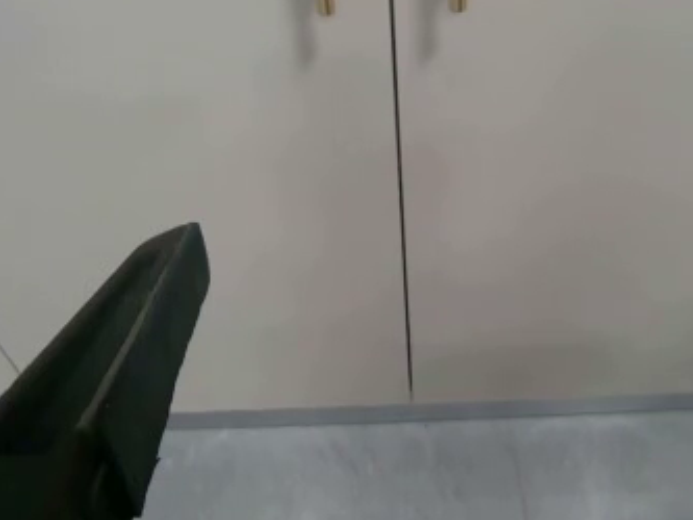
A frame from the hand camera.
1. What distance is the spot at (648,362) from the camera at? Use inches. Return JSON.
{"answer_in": 28.3}
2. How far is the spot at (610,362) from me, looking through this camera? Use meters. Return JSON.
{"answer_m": 0.721}
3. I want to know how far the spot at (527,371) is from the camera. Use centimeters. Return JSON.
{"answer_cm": 73.3}
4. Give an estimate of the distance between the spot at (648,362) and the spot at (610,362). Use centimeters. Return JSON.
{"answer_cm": 4.2}
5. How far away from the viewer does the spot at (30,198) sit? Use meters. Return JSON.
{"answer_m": 0.584}
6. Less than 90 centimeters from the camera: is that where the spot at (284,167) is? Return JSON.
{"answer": true}
